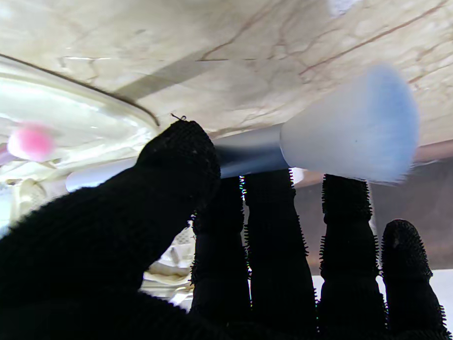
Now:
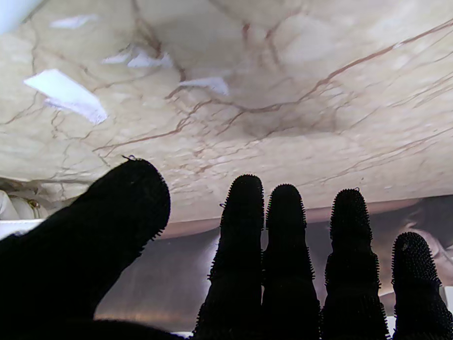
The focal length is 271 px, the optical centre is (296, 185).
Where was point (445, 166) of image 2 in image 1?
out of view
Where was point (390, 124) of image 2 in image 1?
out of view
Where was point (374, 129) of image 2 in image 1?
out of view
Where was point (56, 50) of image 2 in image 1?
out of view
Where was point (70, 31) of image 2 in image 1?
out of view
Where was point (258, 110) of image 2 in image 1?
out of view
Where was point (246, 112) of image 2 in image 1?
out of view
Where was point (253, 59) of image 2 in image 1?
out of view
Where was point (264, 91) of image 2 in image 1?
out of view
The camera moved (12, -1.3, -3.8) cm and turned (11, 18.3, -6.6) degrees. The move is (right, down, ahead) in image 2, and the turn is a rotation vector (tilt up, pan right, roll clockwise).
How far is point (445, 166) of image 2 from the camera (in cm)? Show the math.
Same point in image 1: out of view, so can't triangulate
Depth by eye ≈ 34.6 cm
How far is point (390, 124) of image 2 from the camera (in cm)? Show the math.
Same point in image 1: out of view, so can't triangulate
Depth by eye ≈ 22.1 cm
